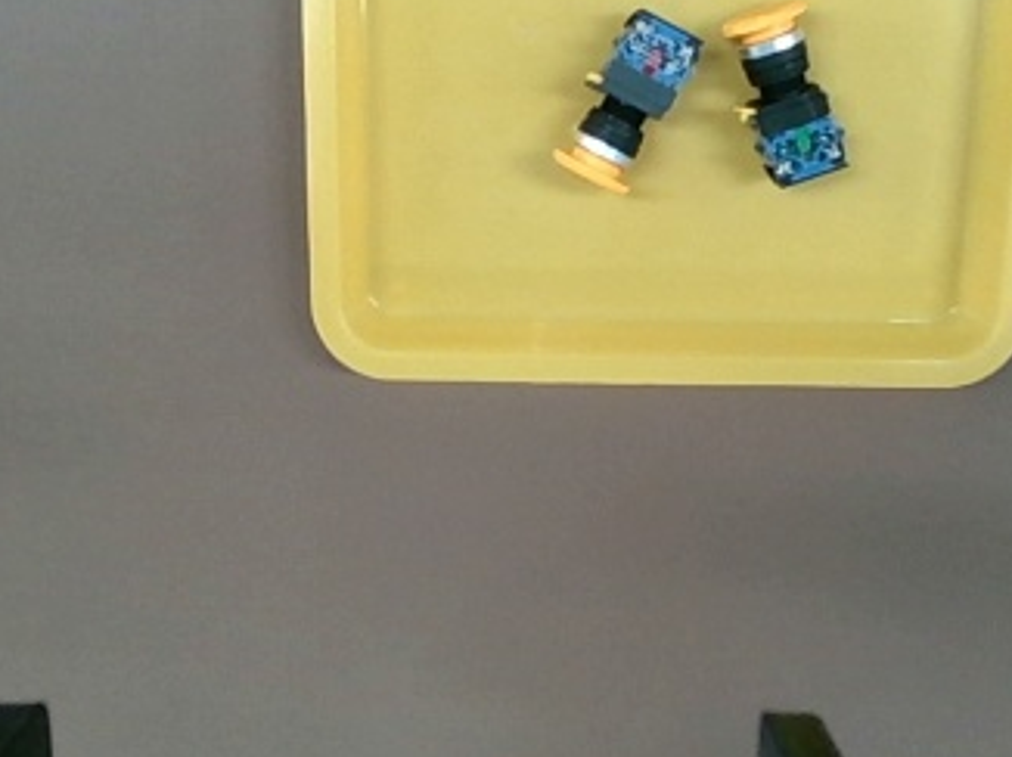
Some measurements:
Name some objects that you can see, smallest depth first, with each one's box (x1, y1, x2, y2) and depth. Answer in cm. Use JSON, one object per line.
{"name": "small toy figure", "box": [553, 9, 702, 195], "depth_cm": 52.8}
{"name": "small toy figure", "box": [723, 0, 847, 189], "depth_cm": 53.4}

